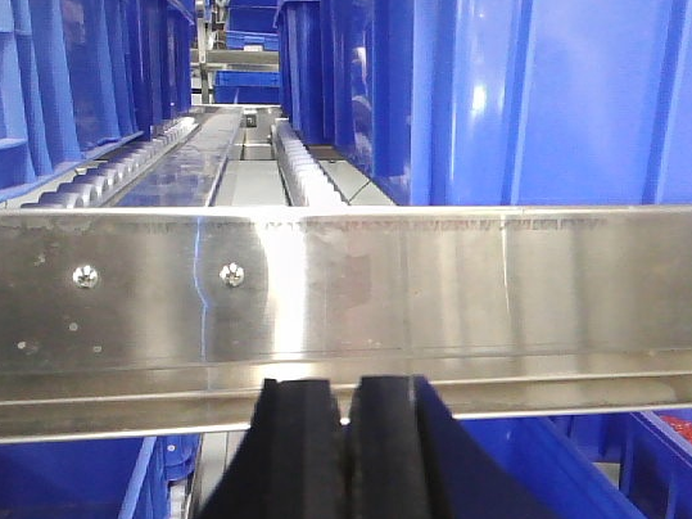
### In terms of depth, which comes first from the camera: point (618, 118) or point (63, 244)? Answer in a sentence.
The nearer one is point (63, 244).

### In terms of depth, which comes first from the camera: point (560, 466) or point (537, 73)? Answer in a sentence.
The nearer one is point (537, 73).

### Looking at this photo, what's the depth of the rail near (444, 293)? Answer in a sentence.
It's about 27.1 centimeters away.

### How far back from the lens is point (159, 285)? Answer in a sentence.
I'd say 25.2 centimeters.

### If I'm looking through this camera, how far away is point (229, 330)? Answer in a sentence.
That's 25.8 centimeters.

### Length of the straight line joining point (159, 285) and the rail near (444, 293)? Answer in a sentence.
The distance is about 11.7 centimeters.

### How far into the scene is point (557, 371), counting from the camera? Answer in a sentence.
I'd say 28.5 centimeters.

